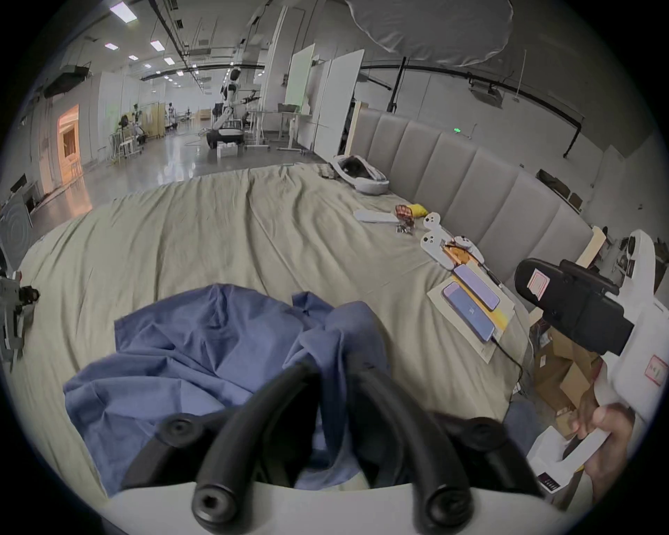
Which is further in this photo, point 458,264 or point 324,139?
point 324,139

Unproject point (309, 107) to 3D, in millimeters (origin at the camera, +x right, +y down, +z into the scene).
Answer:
(-435, -2772, 2655)

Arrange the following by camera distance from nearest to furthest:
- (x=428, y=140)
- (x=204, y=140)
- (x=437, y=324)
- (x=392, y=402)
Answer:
(x=392, y=402) < (x=437, y=324) < (x=428, y=140) < (x=204, y=140)

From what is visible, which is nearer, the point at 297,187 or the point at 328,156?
the point at 297,187

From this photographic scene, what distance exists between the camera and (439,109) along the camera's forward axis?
4167mm

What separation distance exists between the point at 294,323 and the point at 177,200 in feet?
1.882

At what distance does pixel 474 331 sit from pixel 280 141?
4.557 meters

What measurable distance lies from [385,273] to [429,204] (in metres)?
0.452

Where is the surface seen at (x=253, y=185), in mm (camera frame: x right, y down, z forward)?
(-285, -294, 621)

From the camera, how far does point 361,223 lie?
558mm

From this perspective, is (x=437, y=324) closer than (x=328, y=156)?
Yes

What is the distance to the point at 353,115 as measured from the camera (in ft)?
2.750

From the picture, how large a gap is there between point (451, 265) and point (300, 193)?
0.513m

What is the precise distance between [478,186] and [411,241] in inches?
12.46

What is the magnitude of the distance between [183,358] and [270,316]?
0.448 ft

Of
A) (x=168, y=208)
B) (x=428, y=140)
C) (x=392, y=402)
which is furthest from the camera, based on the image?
(x=428, y=140)

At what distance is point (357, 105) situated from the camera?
804 mm

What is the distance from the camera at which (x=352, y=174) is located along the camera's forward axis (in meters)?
0.871

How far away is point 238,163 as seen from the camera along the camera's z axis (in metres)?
2.256

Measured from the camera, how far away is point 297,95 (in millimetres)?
2609

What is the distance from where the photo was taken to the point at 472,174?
507mm

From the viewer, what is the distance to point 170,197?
48.0 cm

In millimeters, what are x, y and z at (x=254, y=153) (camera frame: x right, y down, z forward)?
(-1321, -1904, 2749)
